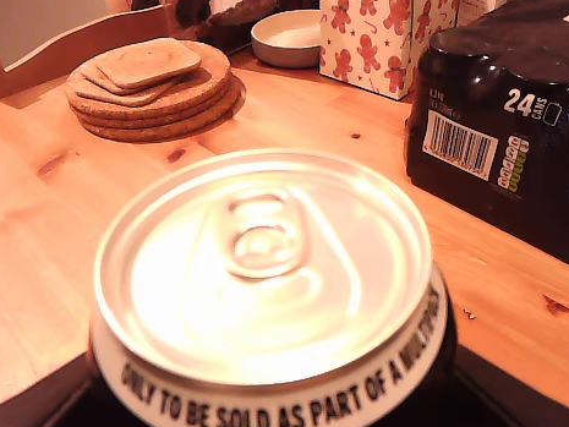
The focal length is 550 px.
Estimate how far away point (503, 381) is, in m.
0.101
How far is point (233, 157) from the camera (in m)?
0.107
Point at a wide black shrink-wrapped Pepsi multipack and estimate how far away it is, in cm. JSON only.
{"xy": [529, 130], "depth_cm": 36.6}
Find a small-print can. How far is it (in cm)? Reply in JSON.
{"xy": [274, 338], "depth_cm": 7.3}
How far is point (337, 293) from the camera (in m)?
0.078
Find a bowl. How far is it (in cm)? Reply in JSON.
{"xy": [284, 39], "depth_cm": 69.9}
